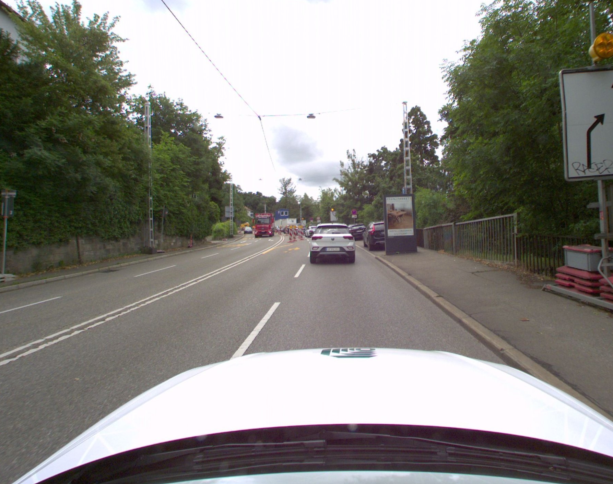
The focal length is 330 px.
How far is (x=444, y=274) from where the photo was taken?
27.3ft

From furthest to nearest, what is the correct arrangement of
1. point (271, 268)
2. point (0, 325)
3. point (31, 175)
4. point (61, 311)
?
point (31, 175) > point (271, 268) > point (61, 311) > point (0, 325)

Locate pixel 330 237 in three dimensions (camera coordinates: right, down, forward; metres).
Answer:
(0.95, -0.18, 12.19)

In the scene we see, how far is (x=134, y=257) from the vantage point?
1948cm

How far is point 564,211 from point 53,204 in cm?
1729

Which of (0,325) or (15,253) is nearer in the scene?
(0,325)

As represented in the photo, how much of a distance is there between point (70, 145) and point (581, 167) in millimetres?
17941

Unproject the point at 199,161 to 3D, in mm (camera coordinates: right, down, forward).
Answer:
(-8446, -6524, 27928)

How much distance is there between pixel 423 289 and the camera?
6.96 meters

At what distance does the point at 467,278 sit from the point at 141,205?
19051mm

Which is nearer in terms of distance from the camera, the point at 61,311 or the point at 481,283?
the point at 481,283

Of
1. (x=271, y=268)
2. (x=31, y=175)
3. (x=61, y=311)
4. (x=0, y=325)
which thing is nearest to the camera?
(x=0, y=325)

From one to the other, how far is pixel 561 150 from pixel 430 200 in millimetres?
16992

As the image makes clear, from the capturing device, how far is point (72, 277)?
13.6m

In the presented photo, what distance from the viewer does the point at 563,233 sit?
6.24 metres

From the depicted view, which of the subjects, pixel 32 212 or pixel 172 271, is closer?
pixel 172 271

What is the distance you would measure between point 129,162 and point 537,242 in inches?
840

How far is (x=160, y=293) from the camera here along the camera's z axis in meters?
8.38

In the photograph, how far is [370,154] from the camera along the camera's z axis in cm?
4756

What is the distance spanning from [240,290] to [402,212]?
8794 mm

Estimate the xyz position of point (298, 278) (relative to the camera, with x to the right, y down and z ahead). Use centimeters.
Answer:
(-17, 98, 956)

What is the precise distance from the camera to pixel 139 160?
19091 mm

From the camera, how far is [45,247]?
1414 centimetres
